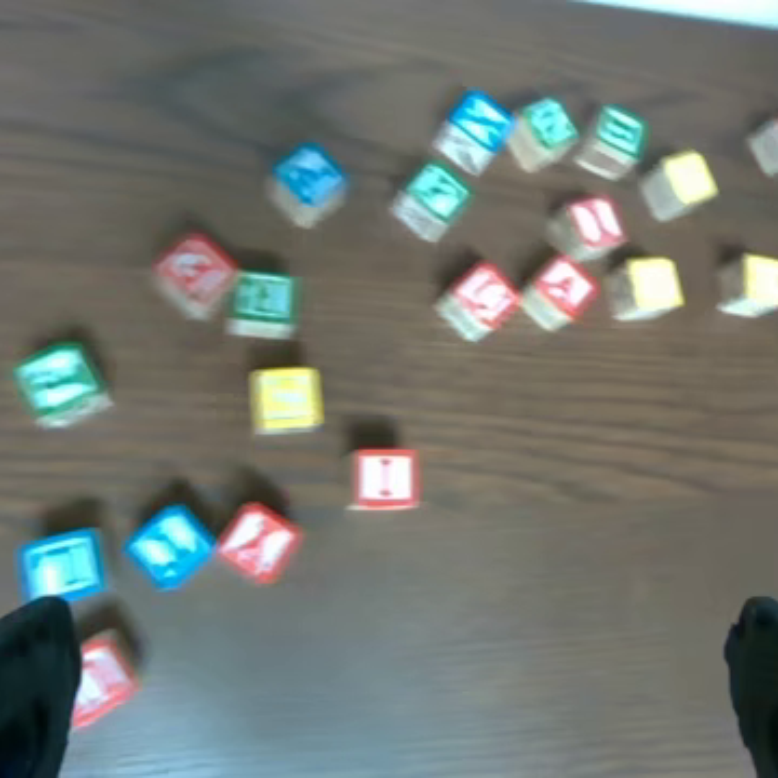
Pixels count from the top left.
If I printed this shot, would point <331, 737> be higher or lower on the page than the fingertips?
Lower.
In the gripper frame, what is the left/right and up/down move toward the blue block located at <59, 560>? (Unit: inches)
Left: 6.2 inches, down: 5.6 inches.
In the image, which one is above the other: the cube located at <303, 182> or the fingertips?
The cube located at <303, 182>.
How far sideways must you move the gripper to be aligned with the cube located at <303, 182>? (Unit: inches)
Left: 2.1 inches.
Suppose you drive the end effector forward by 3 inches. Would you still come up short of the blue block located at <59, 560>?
Yes.
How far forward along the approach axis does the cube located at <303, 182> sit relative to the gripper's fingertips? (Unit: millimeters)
329 millimeters.
